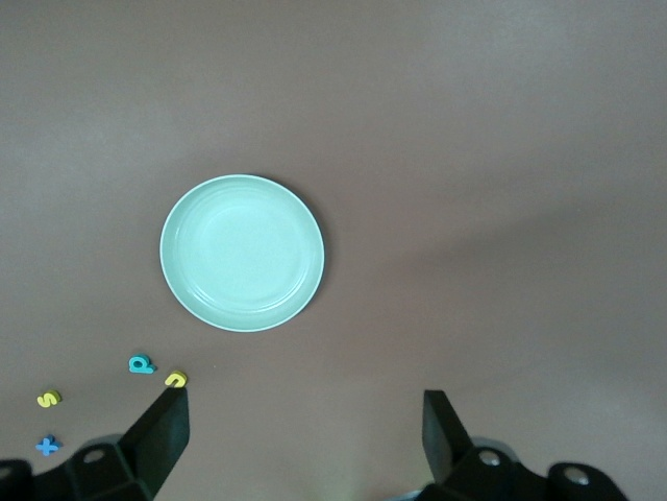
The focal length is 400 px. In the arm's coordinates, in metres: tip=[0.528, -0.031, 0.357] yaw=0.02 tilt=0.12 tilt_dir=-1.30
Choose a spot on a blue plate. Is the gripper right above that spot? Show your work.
Blue plate: pixel (242, 245)
Spot straight below the gripper: (316, 238)
Gap right in the picture ≈ -0.094 m
Gap up in the picture ≈ -0.011 m
Picture right, in the arm's axes = (cos(yaw), sin(yaw)) = (cos(0.02), sin(0.02)) = (1.000, 0.020)
Picture up, in the arm's axes = (-sin(yaw), cos(yaw)) = (-0.020, 1.000)
Move = gap right · picture right + gap up · picture up = -0.094 · (1.000, 0.020) + (-0.011) · (-0.020, 1.000) = (-0.094, -0.013) m
New position = tip + move = (0.528, -0.031) + (-0.094, -0.013) = (0.434, -0.044) m
Length of the move = √((-0.094)² + (-0.013)²) = 0.095 m
Lined up (within 0.02 m)? 0.095 ≥ 0.02, so no
